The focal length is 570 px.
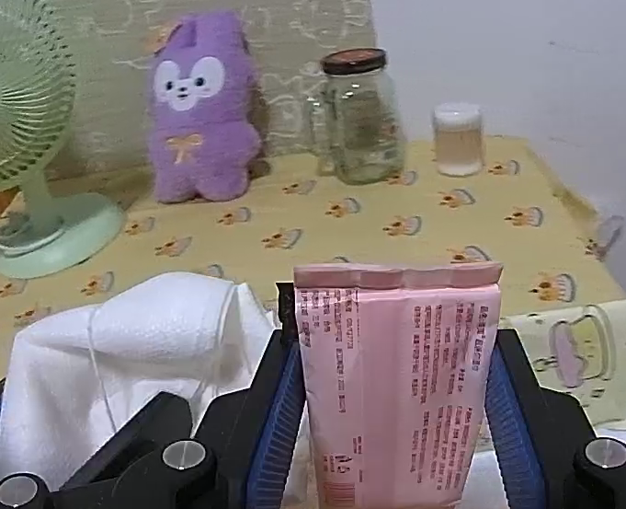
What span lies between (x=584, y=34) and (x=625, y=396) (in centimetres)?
55.5

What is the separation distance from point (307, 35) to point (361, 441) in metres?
0.63

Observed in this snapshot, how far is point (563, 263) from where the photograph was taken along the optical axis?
438 millimetres

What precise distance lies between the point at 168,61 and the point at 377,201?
29.8 cm

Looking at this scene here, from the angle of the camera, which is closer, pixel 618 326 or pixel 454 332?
pixel 454 332

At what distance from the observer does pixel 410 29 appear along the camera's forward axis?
0.65 meters

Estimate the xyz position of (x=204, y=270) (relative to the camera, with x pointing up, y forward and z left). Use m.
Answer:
(-0.015, 0.528, 0.102)

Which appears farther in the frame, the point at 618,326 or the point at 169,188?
the point at 169,188

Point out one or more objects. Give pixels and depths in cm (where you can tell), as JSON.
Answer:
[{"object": "purple plush", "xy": [205, 122], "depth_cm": 62.0}, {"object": "small cup", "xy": [458, 141], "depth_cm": 59.7}, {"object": "pink tissue pack", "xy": [398, 389], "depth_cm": 11.3}, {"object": "glass jar", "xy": [361, 122]}, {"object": "table", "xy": [361, 214], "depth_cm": 57.0}]

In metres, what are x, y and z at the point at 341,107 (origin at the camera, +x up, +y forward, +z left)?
(0.157, 0.595, -0.029)

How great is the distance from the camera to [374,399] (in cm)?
11.5

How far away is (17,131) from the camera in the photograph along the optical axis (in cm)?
48.1

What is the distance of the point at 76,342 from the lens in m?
0.13

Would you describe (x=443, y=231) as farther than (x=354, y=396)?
Yes

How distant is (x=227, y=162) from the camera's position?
2.086 feet

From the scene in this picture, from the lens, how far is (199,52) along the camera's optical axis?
62.5 centimetres

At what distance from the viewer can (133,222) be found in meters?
0.64
